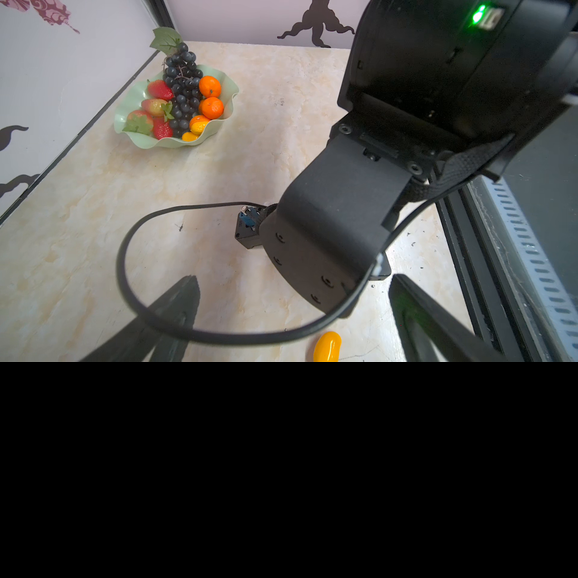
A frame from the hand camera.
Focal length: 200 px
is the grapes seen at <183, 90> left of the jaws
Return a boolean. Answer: true
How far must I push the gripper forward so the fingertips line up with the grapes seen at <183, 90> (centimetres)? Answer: 38.5 cm
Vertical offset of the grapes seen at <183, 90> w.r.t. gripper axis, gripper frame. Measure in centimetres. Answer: up by 4.0 cm
